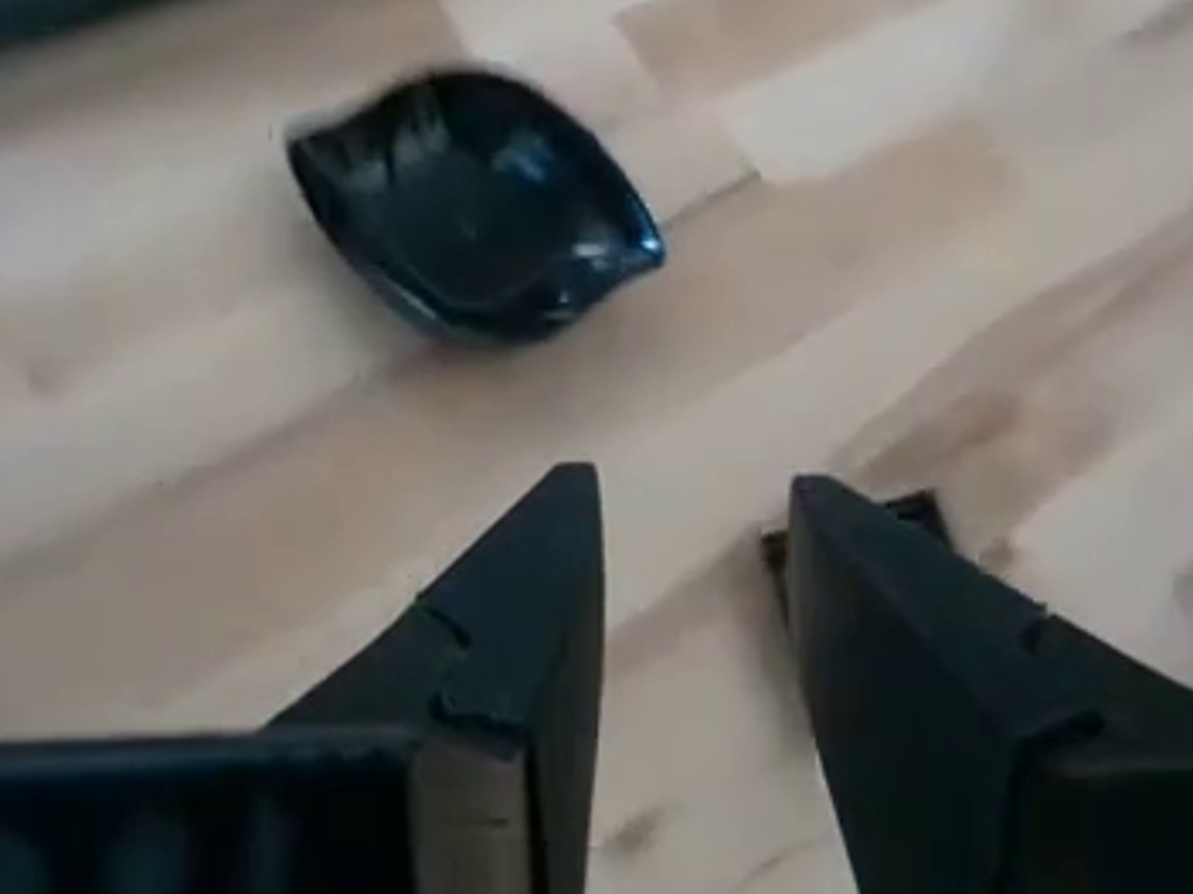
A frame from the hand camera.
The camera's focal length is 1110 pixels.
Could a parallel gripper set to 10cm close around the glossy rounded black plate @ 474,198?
yes
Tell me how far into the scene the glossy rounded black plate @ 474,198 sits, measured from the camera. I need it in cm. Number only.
32.6
